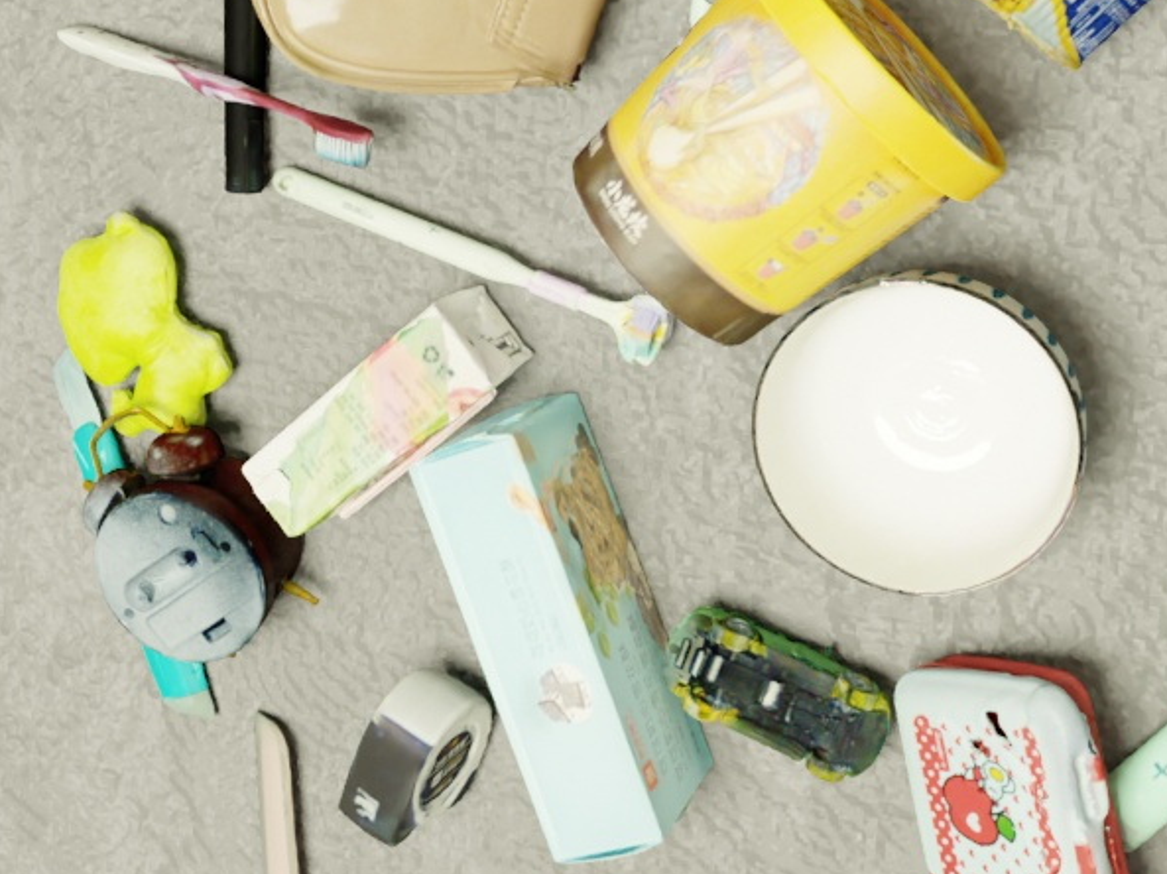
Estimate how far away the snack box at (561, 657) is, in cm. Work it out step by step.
Edges: (487, 417), (649, 849)
Physical span ≈ 18.7 cm
Span in the image = √((649 − 487)² + (849 − 417)²) = 461 px
Focal length ≈ 1810 px
Depth = focal length × physical span / span in the image = 1810 × 18.7 / 461 = 73.4 cm
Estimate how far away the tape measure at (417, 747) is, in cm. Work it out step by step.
Edges: (461, 679), (372, 836)
Physical span ≈ 7.7 cm
Span in the image = √((461 − 372)² + (836 − 679)²) = 180 px
Depth = focal length × physical span / span in the image = 1810 × 7.7 / 180 = 77.4 cm
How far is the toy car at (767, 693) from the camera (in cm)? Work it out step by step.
Edges: (671, 640), (884, 743)
Physical span ≈ 9.5 cm
Span in the image = √((884 − 671)² + (743 − 640)²) = 237 px
Depth = focal length × physical span / span in the image = 1810 × 9.5 / 237 = 72.6 cm
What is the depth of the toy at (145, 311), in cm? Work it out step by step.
Edges: (92, 235), (197, 426)
Physical span ≈ 9.9 cm
Span in the image = √((197 − 92)² + (426 − 235)²) = 218 px
Depth = focal length × physical span / span in the image = 1810 × 9.9 / 218 = 82.2 cm
